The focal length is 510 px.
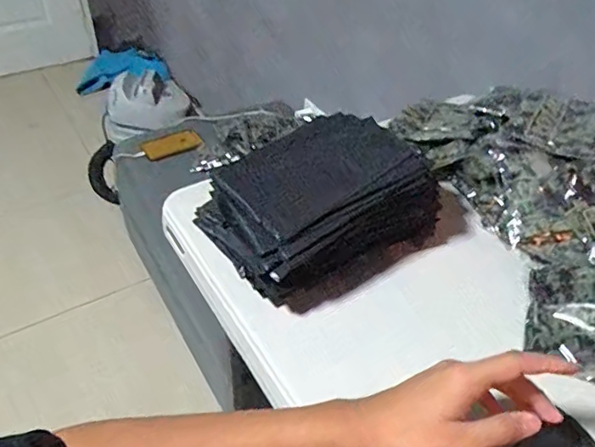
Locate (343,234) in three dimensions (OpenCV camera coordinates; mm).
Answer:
(49, 12, 542)

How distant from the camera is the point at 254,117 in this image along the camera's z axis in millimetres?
1374

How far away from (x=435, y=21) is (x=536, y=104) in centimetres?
42.7

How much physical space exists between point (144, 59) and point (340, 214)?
2272 millimetres

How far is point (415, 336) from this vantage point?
0.606 metres

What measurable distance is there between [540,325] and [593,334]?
0.167 feet

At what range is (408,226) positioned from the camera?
0.599 m

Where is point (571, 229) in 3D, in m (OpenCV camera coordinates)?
(0.323, 0.006, 0.596)

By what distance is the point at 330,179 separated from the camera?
0.575m

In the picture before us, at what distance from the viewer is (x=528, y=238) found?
617 mm

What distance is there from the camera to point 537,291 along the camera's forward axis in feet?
1.887

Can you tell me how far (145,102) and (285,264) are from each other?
1.385m

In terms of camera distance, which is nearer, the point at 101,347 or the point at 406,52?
the point at 406,52

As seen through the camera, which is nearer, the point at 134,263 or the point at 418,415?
the point at 418,415

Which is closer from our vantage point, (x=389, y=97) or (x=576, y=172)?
(x=576, y=172)

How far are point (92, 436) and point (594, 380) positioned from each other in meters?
0.462

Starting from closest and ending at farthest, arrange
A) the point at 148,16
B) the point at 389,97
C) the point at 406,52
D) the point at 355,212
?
1. the point at 355,212
2. the point at 406,52
3. the point at 389,97
4. the point at 148,16

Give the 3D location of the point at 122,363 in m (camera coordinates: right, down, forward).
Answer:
(-0.528, 0.422, 1.565)

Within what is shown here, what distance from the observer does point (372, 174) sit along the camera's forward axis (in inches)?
22.93

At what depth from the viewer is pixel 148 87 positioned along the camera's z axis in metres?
1.690

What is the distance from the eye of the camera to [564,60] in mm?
769

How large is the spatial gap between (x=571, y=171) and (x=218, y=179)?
415mm

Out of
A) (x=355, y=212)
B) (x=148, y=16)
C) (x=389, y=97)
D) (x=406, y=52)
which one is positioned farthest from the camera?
(x=148, y=16)
